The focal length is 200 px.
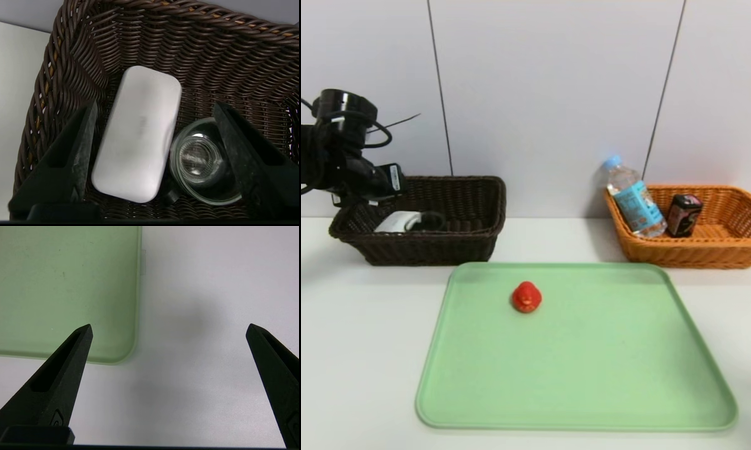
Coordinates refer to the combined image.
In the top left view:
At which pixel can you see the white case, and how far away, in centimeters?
(140,133), 19.8 centimeters

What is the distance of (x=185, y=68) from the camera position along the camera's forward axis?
221mm

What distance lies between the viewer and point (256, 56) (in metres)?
0.188

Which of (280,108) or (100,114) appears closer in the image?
(100,114)

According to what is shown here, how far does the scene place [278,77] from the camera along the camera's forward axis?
213mm

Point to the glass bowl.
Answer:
(204, 162)

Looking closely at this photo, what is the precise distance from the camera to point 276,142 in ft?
0.827

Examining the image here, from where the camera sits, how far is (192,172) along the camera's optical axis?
0.730 feet

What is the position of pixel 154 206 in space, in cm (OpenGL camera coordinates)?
(0.5, -9.4, -19.8)

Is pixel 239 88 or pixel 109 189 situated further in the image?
pixel 239 88

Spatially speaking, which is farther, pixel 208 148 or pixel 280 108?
pixel 280 108

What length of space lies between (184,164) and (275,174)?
0.501ft

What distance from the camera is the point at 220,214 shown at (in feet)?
0.678

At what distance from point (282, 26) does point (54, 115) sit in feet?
0.621

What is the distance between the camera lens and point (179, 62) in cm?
21.4

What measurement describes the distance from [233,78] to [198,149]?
88 millimetres

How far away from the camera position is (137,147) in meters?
0.194

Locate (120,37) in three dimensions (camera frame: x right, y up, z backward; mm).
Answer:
(-27, 71, -189)

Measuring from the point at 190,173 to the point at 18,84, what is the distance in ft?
0.734
